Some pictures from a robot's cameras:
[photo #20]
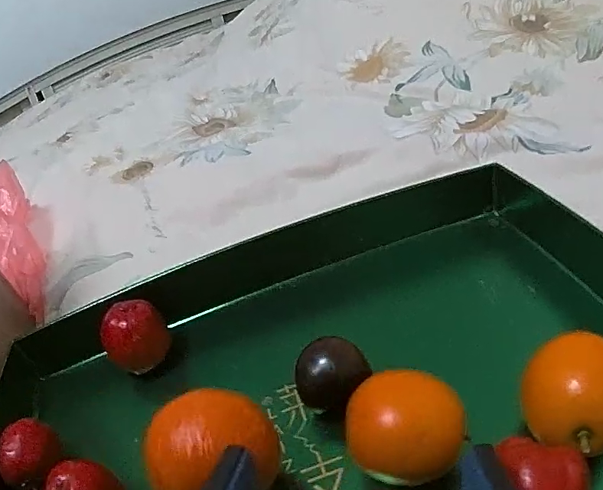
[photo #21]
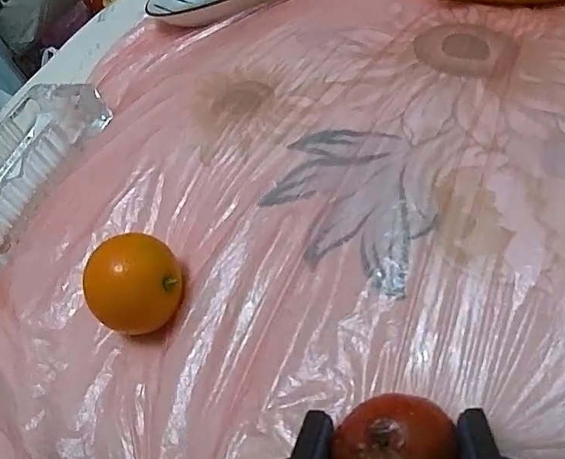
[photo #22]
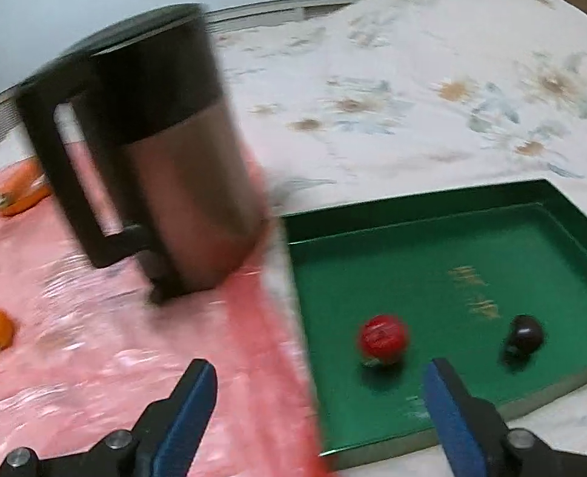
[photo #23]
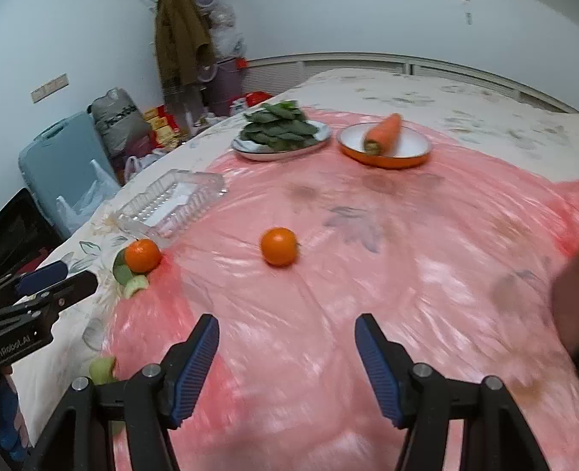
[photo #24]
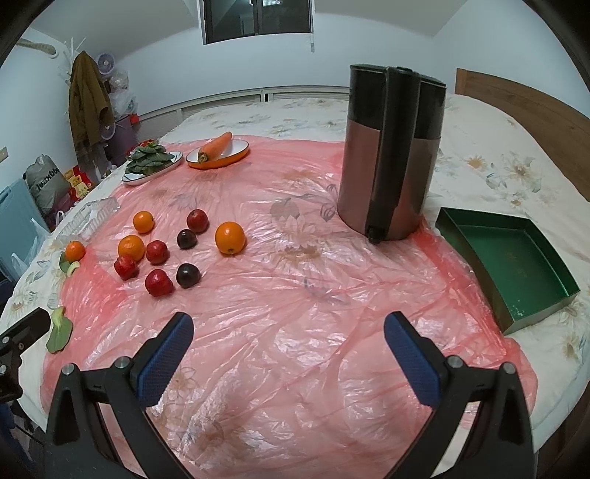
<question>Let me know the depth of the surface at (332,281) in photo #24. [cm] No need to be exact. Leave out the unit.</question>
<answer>23</answer>
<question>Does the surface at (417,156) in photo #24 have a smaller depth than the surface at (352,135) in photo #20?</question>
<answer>Yes.</answer>
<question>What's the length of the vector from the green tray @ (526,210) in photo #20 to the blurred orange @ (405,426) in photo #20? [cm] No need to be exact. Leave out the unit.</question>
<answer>16</answer>
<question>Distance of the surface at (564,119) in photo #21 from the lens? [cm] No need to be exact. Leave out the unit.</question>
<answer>15</answer>
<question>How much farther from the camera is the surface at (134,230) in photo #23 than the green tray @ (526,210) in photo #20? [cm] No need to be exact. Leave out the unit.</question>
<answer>10</answer>
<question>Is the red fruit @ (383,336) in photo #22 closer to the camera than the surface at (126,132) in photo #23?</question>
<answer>Yes.</answer>
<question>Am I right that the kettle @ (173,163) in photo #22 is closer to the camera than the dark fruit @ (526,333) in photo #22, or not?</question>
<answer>No.</answer>
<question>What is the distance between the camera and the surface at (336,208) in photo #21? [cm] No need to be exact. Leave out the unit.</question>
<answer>16</answer>
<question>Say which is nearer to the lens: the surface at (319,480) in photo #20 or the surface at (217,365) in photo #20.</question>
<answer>surface at (319,480) in photo #20</answer>
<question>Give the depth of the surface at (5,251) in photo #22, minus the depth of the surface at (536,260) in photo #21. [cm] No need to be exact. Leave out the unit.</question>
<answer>29</answer>
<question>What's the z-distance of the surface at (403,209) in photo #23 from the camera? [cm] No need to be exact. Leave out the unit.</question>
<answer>30</answer>
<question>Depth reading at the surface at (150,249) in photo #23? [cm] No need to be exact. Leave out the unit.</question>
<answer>28</answer>
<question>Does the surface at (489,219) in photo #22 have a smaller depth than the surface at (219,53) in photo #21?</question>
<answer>No.</answer>
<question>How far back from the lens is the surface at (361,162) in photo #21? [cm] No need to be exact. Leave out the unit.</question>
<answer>17</answer>
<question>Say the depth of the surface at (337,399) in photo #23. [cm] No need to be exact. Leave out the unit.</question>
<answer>15</answer>
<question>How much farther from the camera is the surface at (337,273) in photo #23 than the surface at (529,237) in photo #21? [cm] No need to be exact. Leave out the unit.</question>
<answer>11</answer>
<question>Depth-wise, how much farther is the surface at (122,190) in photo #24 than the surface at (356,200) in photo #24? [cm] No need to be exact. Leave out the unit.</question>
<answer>16</answer>
